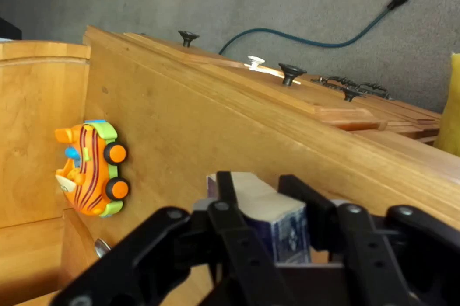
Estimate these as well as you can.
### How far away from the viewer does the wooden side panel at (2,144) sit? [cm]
Somewhere near 43.1 centimetres.

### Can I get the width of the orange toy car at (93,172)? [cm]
Around 8.2 centimetres across.

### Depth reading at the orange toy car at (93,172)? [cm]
It's about 37.6 centimetres away.

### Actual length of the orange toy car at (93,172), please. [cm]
I'd guess 11.6 centimetres.

